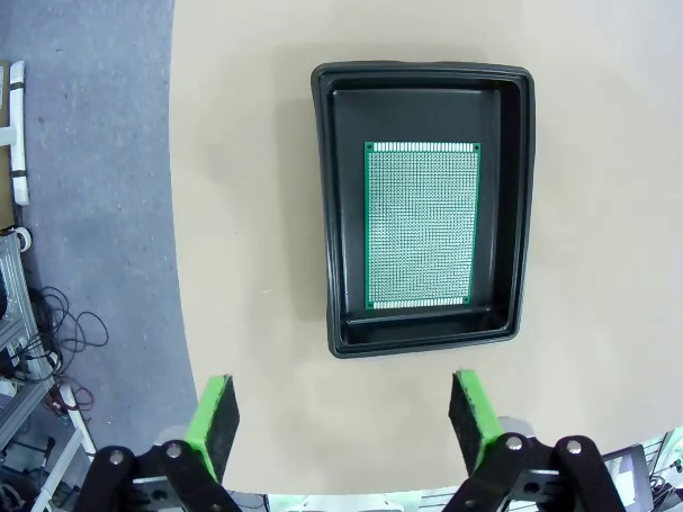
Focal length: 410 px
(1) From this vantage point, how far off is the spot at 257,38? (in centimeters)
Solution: 22.8 centimeters
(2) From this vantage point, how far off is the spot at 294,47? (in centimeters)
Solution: 23.2 centimeters
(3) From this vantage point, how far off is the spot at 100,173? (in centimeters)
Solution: 107.4 centimeters
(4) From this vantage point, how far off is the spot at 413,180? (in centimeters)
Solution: 26.3 centimeters
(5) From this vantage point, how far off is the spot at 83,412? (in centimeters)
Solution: 139.0 centimeters
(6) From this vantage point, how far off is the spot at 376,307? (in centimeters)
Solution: 29.3 centimeters
